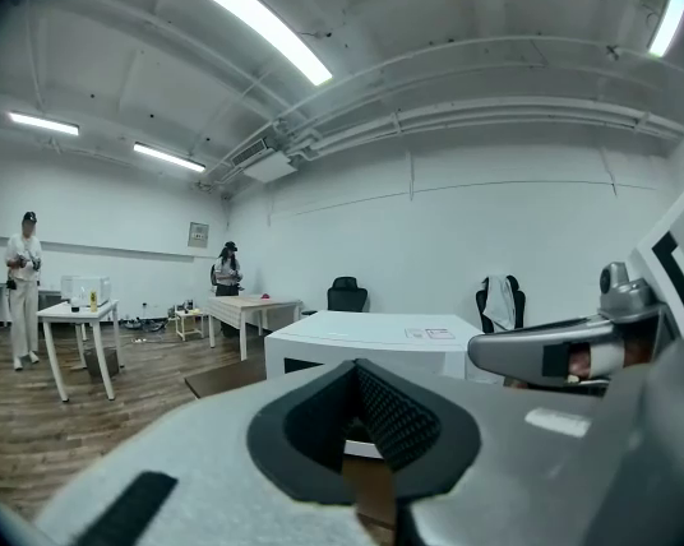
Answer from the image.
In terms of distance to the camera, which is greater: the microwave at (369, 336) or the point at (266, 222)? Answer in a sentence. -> The point at (266, 222) is further away.
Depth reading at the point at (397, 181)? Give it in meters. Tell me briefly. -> About 2.2m.
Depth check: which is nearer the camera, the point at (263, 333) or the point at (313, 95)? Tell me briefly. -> The point at (313, 95), by the look of it.
